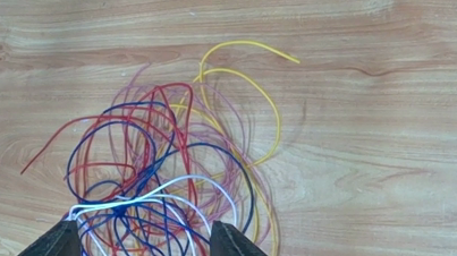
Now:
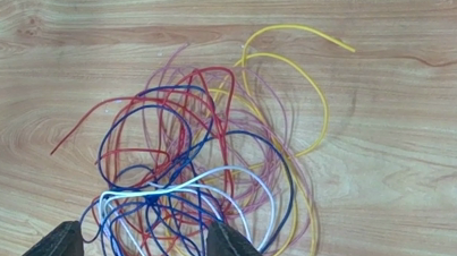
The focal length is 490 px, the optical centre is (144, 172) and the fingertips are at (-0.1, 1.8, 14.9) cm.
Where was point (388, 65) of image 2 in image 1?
[333, 76]
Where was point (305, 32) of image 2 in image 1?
[257, 48]
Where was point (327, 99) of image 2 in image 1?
[280, 110]
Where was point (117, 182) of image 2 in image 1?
[86, 197]
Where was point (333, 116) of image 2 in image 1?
[286, 125]
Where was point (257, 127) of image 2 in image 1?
[217, 139]
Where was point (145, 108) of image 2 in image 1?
[111, 124]
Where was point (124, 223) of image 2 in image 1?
[94, 237]
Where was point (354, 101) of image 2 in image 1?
[304, 110]
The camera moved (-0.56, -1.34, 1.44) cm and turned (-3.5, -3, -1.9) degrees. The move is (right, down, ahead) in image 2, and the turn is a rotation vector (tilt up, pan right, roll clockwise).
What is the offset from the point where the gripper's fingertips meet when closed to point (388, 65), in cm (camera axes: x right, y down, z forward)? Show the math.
Same point in image 1: (333, 76)
Lens distortion: small, but the point shifts too little to triangulate reliably
Depth by eye ≈ 30.2 cm
Right of the camera ≈ 15.2 cm
Down from the camera ≈ -6.7 cm
Offset = (right, down, depth) - fingertips = (15.2, -6.7, 30.2) - (-0.1, 1.8, 14.9) = (15.3, -8.5, 15.3) cm
Between the fingers? no
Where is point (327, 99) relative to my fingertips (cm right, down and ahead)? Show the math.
Same point in image 1: (280, 110)
Lens distortion: small
Corrected for the turn = (280, 110) rotated by (3.5, 3, 1.9) degrees = (312, 83)
Disparity in y = 83 - 99 = -16 px
Pixels from centre = 83 - 172 = -89 px
Depth = (focal length × move down - pixels from centre × move ahead) / disparity = (490 × (-1.34) - (-89) × 1.44) / (-16) = (-656.6 - (-128.16)) / (-16) = -528.44 / (-16) = 33.0 cm
Right of the camera = (x - centre x) × depth / focal length = (327 - 144) × 33.0 / 490 = 12.3 cm
Down from the camera = (y - centre y) × depth / focal length = (99 - 172) × 33.0 / 490 = -4.9 cm
Offset = (right, down, depth) - fingertips = (12.3, -4.9, 33.0) - (-0.1, 1.8, 14.9) = (12.4, -6.7, 18.1) cm
Between the fingers? no
